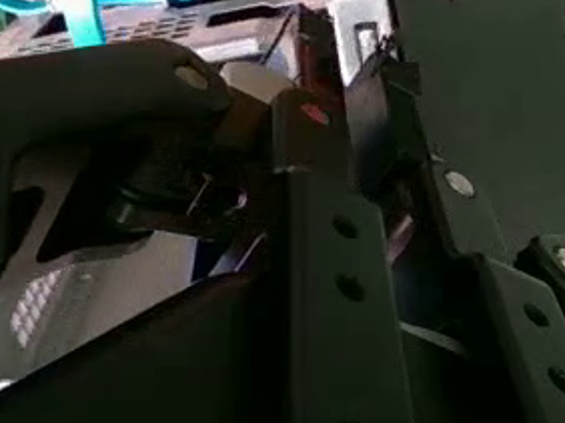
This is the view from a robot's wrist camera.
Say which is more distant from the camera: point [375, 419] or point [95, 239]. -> point [95, 239]
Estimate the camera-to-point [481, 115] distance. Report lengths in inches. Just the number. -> 7.0
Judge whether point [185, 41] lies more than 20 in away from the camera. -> No
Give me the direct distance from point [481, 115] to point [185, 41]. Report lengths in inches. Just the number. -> 3.2
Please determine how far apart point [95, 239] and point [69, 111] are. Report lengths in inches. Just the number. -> 0.8
